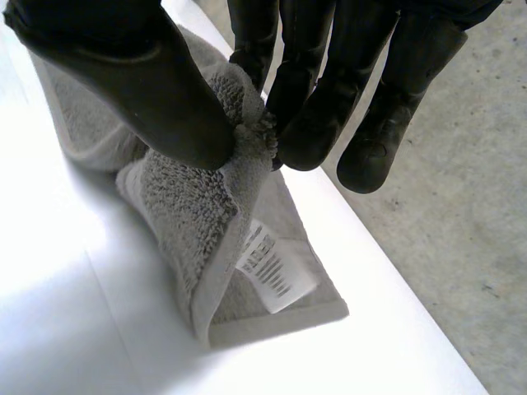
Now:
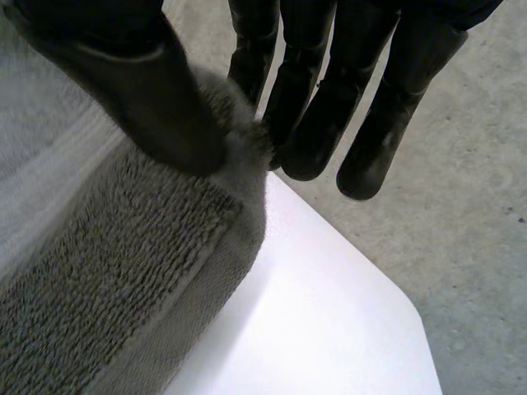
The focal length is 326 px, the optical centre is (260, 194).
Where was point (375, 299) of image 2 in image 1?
out of view
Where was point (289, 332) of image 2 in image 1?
out of view
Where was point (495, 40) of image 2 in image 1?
out of view
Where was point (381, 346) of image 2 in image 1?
out of view
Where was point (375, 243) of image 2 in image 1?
[491, 369]
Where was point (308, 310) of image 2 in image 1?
out of view
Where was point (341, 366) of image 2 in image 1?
out of view
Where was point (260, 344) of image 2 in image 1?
out of view
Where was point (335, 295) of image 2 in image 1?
out of view
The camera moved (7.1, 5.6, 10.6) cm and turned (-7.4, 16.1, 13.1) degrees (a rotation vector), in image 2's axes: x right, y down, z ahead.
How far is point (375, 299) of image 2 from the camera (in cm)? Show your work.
In image 1: out of view, so can't triangulate
Depth: about 45.0 cm
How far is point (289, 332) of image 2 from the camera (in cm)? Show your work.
In image 1: out of view, so can't triangulate
Depth: about 26.8 cm
